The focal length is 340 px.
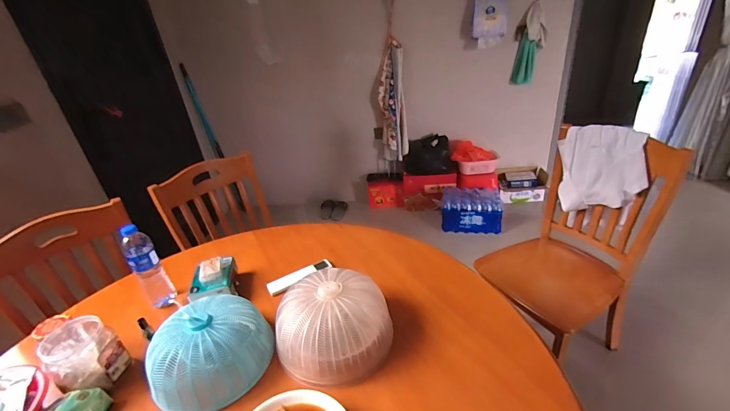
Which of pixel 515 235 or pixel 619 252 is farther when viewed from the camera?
pixel 515 235

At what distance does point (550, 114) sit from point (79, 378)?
2616 mm

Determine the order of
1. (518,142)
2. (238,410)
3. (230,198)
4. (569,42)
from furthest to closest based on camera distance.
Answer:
(518,142) > (569,42) > (230,198) > (238,410)

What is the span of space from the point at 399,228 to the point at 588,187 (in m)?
1.44

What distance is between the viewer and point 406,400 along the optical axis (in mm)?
602

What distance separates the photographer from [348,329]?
63.3 centimetres

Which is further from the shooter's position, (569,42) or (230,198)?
(569,42)

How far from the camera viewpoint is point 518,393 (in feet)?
1.95

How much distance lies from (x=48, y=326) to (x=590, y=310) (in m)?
1.54

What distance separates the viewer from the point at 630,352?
180.1 cm

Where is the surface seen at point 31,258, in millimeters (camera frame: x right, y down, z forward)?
(-1011, 162, 1036)

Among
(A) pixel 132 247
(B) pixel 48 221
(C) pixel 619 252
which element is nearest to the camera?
(A) pixel 132 247

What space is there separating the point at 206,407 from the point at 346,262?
18.93 inches

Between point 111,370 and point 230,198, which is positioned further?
point 230,198

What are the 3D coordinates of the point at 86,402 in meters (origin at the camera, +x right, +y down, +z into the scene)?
(-0.503, 0.356, 0.616)

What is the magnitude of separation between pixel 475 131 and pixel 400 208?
2.578ft

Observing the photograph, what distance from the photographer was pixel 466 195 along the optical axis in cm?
226.8

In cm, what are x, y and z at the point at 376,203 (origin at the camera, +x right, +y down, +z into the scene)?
(9.0, -1.4, 260.3)

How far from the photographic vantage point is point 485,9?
2.01 metres

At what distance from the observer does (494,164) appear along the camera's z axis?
2.30 metres

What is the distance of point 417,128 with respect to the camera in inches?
101.90

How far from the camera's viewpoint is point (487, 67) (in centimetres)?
230.1

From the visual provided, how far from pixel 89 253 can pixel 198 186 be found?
16.66 inches
